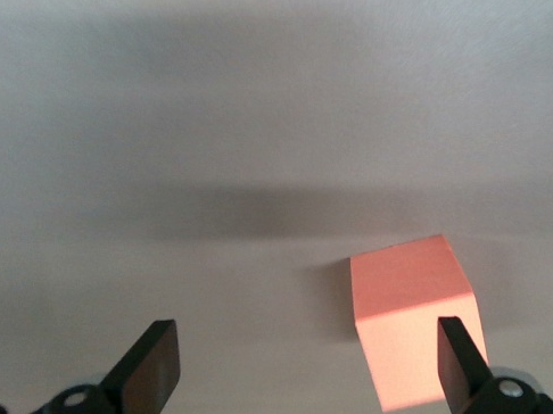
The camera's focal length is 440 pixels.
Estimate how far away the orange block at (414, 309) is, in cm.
23.0
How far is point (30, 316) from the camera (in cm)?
28.1
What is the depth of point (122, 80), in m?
0.234
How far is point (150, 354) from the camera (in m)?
0.126
